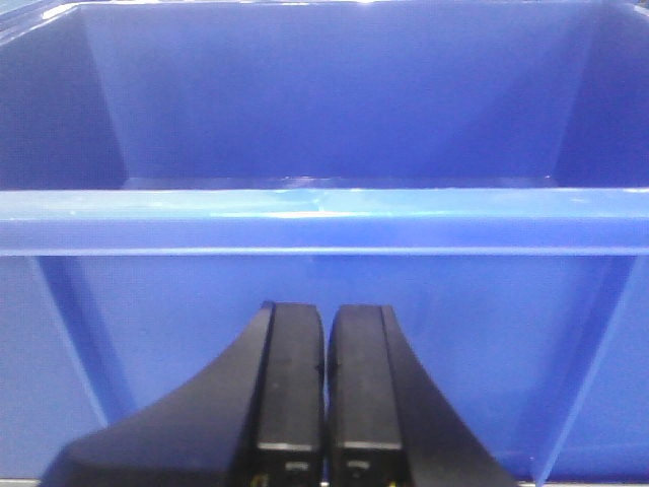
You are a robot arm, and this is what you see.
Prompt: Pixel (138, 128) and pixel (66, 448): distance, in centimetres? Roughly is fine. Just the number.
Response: 45

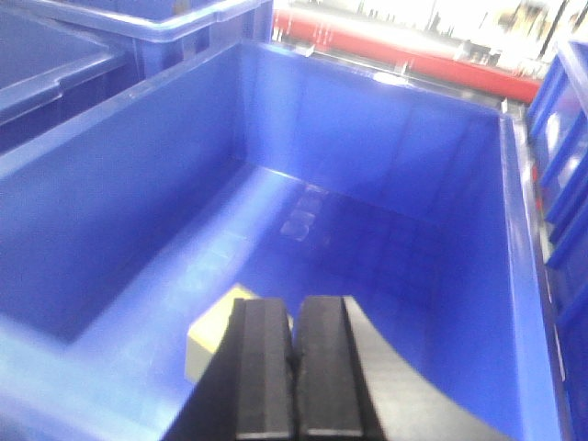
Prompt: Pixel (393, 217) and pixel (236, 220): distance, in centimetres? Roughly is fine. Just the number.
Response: 21

